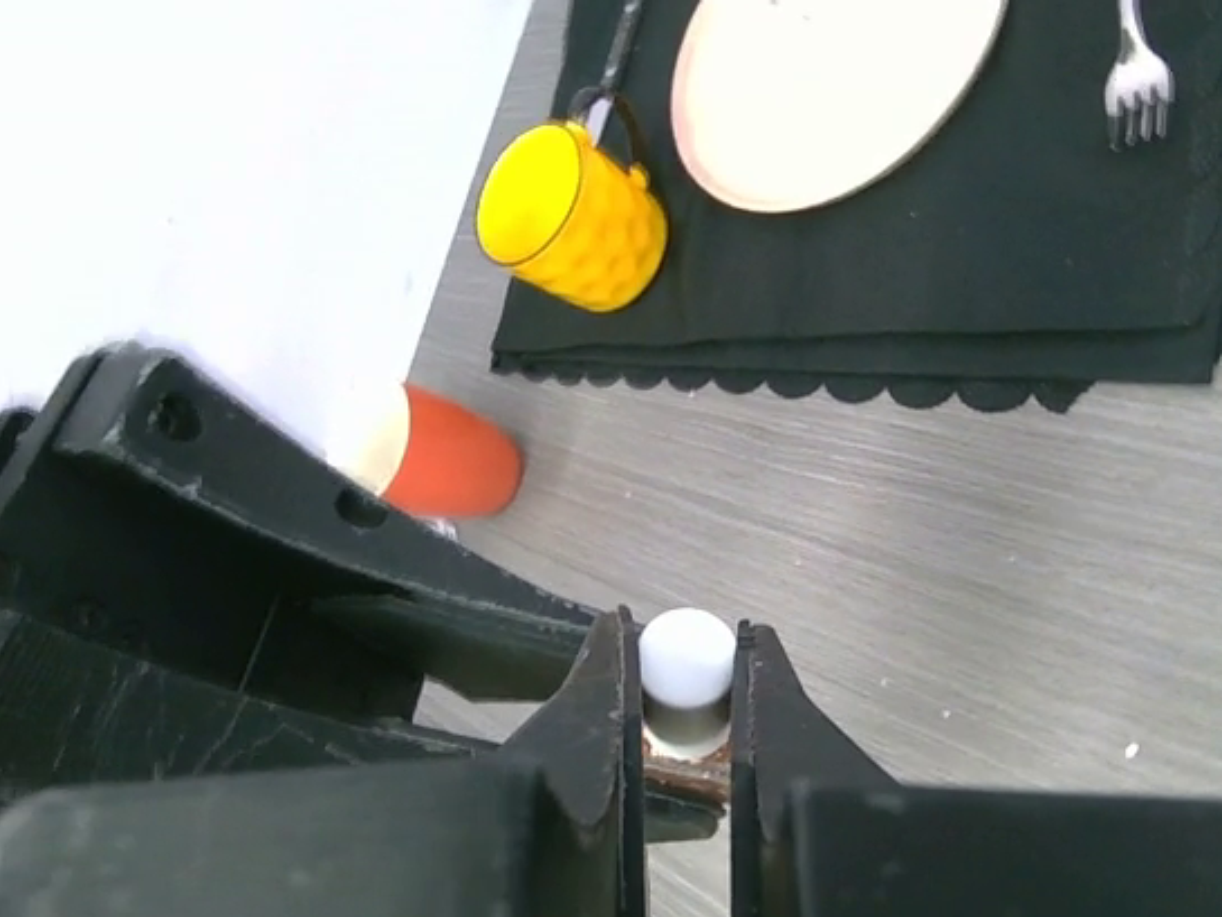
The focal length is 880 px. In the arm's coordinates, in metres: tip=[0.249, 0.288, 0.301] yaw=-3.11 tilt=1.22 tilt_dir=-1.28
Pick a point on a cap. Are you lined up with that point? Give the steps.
Cap: at (684, 653)
Going straight down, the gripper lands at: (1091, 719)
Gap right in the picture ≈ 0.011 m (as if seen from straight overhead; perspective puts the point's pixel left of the landing spot)
Gap up in the picture ≈ -0.005 m (as if seen from straight overhead; perspective puts the point's pixel above the landing spot)
Picture right, in the arm's axes = (cos(yaw), sin(yaw)) = (cos(-3.11), sin(-3.11)) = (-1.000, -0.032)
Picture up, in the arm's axes = (-sin(yaw), cos(yaw)) = (0.032, -1.000)
Move = gap right × picture right + gap up × picture up = 0.011 × (-1.000, -0.032) + (-0.005) × (0.032, -1.000) = (-0.011, 0.005) m
Target = tip + move = (0.249, 0.288) + (-0.011, 0.005) = (0.238, 0.293) m
Distance to move = √((-0.011)² + 0.005²) = 0.012 m
Lined up (within 0.02 m)? 0.012 < 0.02, so yes
